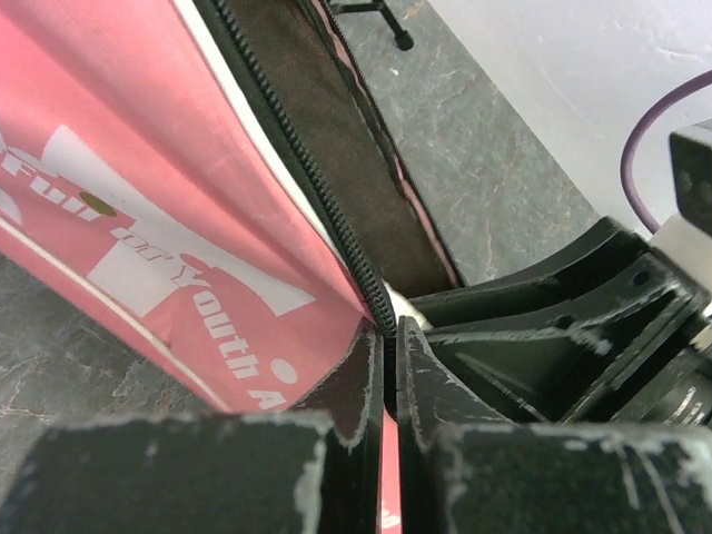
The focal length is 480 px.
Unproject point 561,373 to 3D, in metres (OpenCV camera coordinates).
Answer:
(0.081, 0.042, 0.181)

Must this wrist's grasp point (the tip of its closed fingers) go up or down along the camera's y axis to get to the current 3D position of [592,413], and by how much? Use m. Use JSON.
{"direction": "down", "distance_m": 0.036}

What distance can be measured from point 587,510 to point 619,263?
0.198 metres

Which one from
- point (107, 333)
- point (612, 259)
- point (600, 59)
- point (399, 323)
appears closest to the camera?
point (399, 323)

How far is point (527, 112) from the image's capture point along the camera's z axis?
594 millimetres

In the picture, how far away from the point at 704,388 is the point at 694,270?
0.150ft

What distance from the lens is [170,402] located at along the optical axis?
26.6 cm

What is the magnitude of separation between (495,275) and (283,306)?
32.8 cm

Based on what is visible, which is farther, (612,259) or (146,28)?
(612,259)

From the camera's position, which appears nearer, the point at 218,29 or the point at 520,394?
the point at 218,29

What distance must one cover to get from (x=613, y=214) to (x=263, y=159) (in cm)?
60.5

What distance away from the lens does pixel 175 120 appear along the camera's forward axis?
0.119 m

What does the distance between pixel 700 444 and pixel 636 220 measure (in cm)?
65.4

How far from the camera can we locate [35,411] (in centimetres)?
23.6

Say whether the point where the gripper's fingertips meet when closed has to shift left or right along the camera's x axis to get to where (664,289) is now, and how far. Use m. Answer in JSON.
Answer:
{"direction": "right", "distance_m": 0.100}

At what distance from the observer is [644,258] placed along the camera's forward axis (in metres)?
0.182

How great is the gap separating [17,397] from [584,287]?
26.4cm

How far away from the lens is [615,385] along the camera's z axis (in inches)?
6.65

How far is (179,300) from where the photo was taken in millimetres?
177

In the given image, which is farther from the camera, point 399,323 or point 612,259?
point 612,259

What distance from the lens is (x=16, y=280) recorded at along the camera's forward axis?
0.252m

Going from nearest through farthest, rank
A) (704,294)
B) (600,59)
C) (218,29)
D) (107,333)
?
1. (218,29)
2. (704,294)
3. (107,333)
4. (600,59)

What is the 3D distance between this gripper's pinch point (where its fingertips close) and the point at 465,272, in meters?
0.288

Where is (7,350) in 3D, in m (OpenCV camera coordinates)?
(-0.163, 0.040, 0.240)

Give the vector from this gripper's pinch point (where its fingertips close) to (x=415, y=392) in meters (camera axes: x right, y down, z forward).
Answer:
(-0.001, 0.004, -0.061)

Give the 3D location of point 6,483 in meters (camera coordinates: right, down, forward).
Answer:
(-0.151, 0.094, 0.222)

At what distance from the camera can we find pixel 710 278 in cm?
16.5
